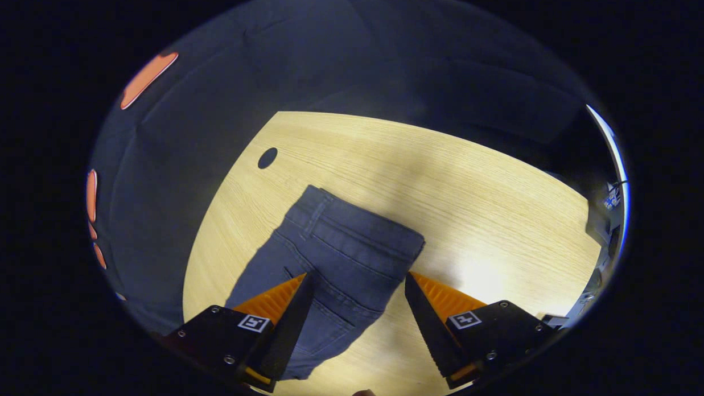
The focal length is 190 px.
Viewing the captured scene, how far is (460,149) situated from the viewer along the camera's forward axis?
0.647 ft

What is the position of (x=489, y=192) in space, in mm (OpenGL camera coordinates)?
(154, 8, -163)

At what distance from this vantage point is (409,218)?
0.620 ft

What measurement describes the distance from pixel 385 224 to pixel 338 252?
60mm

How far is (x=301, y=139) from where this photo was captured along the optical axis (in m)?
0.320

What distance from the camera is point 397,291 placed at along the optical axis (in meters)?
0.153

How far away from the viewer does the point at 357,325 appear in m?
0.143

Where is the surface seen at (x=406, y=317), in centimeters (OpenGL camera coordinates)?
(5.3, -13.1, -13.7)

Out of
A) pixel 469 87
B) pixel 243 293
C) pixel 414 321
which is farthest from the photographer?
pixel 469 87

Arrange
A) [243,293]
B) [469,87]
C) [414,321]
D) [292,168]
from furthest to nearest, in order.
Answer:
1. [469,87]
2. [292,168]
3. [243,293]
4. [414,321]

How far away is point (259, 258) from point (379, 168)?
22.0 centimetres

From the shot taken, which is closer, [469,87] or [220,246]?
[220,246]

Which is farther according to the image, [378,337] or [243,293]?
[243,293]

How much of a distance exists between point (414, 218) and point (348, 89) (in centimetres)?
49.6

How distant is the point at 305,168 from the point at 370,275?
207 millimetres

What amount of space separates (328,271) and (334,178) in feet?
0.458

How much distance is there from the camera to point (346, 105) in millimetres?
515

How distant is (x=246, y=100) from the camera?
0.318 meters

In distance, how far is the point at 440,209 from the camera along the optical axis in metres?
0.179

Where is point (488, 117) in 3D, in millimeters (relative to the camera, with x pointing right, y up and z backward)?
(547, 375, -515)

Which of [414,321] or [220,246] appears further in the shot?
[220,246]

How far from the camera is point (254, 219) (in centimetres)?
29.0

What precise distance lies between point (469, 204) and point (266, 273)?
0.271 m
